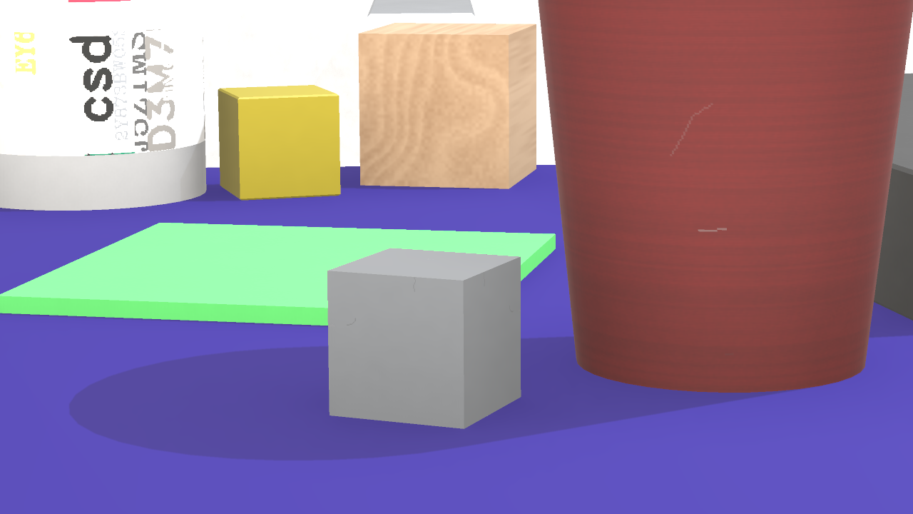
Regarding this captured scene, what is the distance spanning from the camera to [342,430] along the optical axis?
0.390m

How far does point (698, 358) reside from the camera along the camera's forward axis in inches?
16.33

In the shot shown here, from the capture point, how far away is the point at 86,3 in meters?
0.627

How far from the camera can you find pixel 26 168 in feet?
2.087

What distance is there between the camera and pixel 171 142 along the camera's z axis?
25.46 inches

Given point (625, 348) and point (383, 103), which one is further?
point (383, 103)

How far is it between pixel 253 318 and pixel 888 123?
0.139 m

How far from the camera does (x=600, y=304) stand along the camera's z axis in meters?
0.424

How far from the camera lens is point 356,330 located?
1.298 feet

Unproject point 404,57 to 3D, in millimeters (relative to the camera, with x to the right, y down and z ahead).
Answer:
(-15, -58, 672)

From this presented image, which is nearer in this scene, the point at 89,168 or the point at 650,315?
the point at 650,315

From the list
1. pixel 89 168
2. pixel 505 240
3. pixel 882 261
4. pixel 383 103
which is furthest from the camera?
pixel 383 103

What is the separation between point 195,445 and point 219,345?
0.258ft

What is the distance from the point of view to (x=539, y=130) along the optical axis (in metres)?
3.301

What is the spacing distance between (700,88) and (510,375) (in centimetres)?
6.0

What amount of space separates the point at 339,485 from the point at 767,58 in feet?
0.355

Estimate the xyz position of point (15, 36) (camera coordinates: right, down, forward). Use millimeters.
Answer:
(-119, -60, 631)
